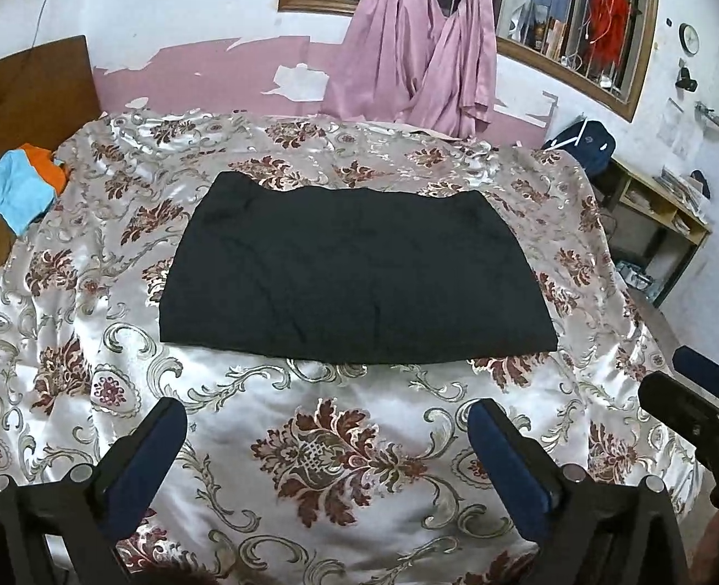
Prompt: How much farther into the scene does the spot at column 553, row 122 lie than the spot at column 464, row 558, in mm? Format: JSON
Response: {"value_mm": 1079}

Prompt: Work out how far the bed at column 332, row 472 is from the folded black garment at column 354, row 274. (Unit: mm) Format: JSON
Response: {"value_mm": 261}

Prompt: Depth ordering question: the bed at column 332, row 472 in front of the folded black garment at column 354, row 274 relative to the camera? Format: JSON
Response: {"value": true}

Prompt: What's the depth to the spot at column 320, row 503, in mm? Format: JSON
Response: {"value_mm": 324}

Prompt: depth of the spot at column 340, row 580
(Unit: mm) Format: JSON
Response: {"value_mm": 269}

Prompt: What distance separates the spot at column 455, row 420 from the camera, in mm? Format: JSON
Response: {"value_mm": 390}

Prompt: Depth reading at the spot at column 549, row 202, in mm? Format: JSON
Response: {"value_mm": 1179}

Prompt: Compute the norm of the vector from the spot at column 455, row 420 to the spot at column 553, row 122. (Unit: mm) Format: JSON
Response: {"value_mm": 1670}

